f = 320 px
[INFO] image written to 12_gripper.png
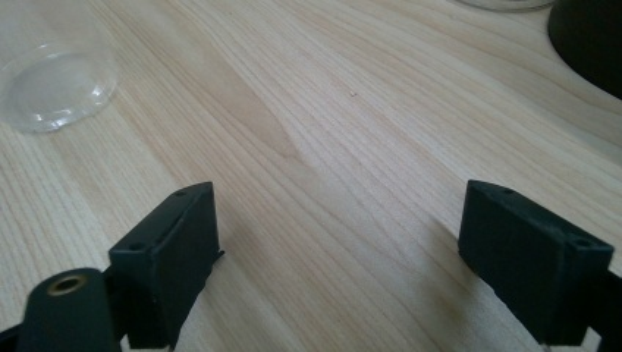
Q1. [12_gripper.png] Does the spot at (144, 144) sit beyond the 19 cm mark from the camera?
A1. no

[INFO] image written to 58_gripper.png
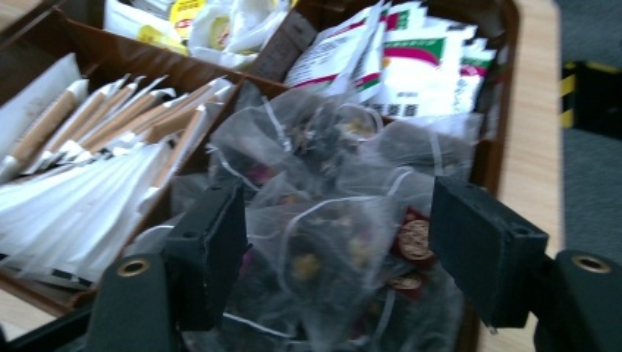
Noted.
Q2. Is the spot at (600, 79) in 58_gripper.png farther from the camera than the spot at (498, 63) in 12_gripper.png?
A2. yes

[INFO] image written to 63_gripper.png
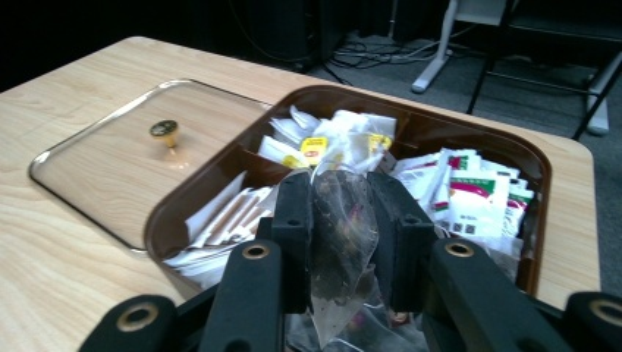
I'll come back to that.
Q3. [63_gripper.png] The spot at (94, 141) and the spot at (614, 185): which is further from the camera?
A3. spot at (614, 185)

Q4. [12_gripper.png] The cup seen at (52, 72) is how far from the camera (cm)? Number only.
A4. 14

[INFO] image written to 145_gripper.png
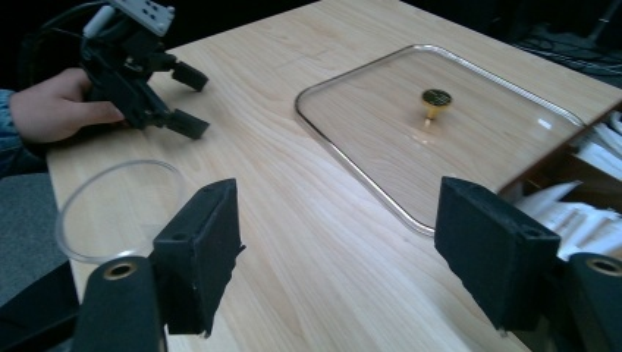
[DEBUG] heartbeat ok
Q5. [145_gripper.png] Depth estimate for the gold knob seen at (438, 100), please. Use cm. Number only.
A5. 34

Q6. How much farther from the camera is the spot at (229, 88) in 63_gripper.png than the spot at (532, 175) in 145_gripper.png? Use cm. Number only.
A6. 26

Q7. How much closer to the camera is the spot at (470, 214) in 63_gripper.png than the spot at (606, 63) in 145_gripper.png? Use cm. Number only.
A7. 136

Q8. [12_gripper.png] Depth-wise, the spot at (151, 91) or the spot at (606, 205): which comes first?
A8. spot at (606, 205)

